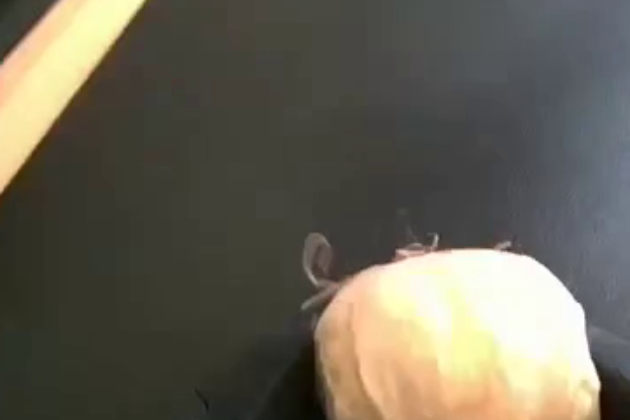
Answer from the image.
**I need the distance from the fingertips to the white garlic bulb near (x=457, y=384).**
roughly 0.031 m

